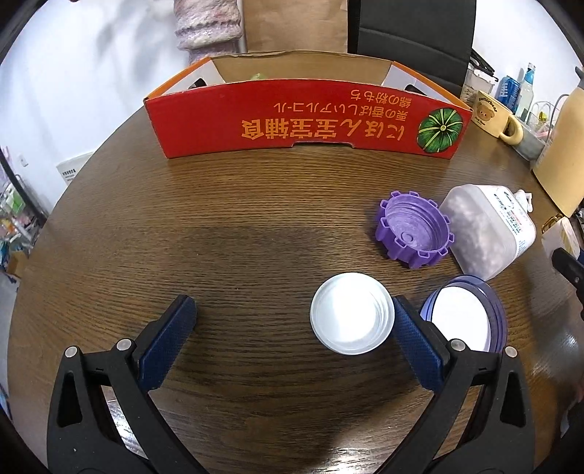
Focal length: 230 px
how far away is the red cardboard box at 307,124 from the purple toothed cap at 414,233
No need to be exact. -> 12 cm.
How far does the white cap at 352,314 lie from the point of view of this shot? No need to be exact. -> 10 cm.
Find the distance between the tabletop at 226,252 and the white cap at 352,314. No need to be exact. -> 8 cm.
